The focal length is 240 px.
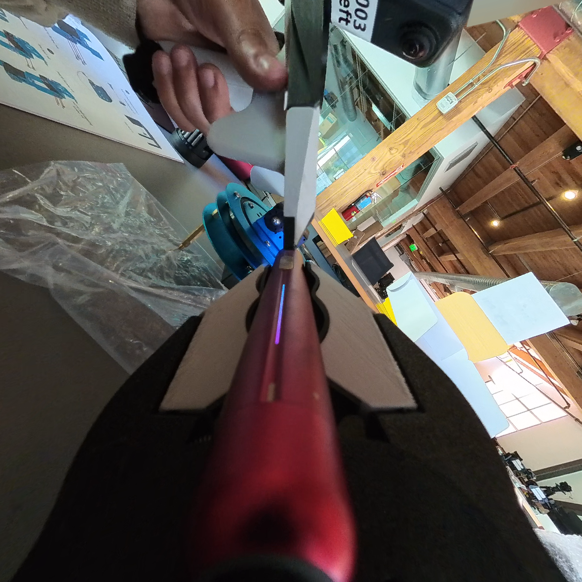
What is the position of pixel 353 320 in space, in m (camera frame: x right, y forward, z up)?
(0.023, 0.091, -0.011)

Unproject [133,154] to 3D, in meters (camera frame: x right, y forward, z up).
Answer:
(-0.166, 0.258, 0.144)

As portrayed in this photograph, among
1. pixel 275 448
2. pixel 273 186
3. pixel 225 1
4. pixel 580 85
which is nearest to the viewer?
pixel 275 448

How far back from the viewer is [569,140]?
2.635 meters

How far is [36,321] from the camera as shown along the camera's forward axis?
4.45 inches

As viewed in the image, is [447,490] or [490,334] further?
[490,334]

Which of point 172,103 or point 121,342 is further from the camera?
point 172,103

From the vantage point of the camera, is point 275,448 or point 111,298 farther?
point 111,298

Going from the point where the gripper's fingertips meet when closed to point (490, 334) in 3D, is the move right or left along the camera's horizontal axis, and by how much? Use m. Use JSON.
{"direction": "right", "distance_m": 0.904}

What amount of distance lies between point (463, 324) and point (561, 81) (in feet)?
7.828

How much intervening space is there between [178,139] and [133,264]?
0.274 metres

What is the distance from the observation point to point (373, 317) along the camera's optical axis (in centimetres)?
9.3

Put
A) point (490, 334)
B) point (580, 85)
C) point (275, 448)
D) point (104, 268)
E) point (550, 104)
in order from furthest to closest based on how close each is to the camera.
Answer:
point (550, 104) > point (580, 85) > point (490, 334) > point (104, 268) > point (275, 448)

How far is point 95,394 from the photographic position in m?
0.115

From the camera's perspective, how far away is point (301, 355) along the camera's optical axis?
6.3 centimetres

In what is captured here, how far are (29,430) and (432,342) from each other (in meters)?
0.903

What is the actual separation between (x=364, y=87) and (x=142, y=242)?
17.957ft

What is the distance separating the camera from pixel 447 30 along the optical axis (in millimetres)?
142

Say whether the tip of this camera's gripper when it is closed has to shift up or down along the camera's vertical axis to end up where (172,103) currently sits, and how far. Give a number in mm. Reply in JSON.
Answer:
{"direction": "up", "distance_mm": 109}

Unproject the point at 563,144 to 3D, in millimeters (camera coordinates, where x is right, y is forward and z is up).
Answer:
(3016, 2704, 1620)

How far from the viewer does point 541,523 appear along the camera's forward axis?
1.926 m

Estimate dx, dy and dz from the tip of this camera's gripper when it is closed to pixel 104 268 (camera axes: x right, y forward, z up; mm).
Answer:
(-117, 1, -1)

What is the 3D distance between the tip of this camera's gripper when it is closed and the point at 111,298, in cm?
10.9

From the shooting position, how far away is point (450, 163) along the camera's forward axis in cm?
386.2

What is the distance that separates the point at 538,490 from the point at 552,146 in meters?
4.968

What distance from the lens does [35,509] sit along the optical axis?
0.275ft

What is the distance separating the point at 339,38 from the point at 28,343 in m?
5.722
